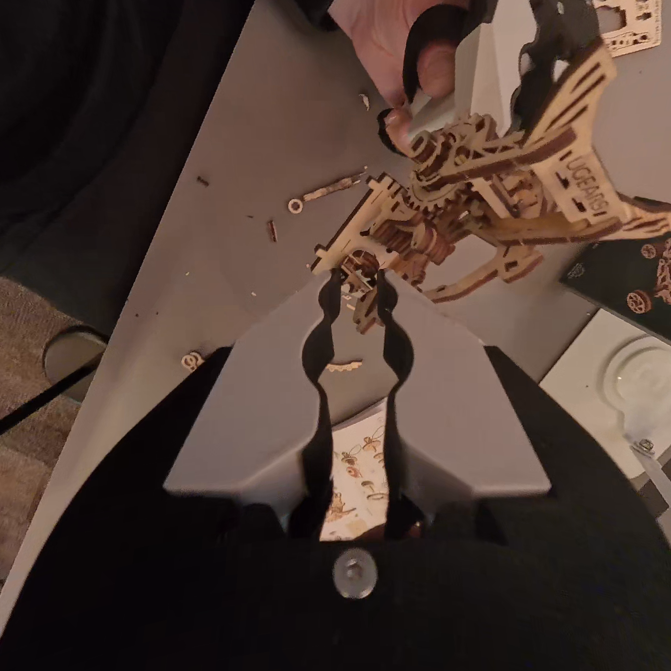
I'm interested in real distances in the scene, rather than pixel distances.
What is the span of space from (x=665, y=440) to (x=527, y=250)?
426 millimetres

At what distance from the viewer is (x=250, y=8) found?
27.8cm

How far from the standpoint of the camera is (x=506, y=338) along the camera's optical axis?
36.2 centimetres

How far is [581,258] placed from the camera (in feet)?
1.051

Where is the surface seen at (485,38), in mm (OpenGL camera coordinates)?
(58, 114, -133)

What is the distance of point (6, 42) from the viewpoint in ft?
0.648

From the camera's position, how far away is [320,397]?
0.081 m

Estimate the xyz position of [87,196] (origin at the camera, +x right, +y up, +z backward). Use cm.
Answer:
(-20.9, 12.2, -33.2)

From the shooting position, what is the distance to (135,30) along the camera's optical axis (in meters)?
0.258

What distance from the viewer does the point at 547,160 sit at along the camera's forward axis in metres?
0.079

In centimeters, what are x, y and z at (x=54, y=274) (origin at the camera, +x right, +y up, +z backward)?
(-26.0, 6.1, -37.3)

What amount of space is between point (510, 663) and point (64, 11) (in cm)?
32.2

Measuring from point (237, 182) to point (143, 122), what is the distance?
0.085 m

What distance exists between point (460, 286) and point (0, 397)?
148.8 cm

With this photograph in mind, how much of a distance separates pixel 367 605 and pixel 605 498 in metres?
0.042

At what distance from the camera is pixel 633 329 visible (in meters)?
0.350

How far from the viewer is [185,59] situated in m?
0.289
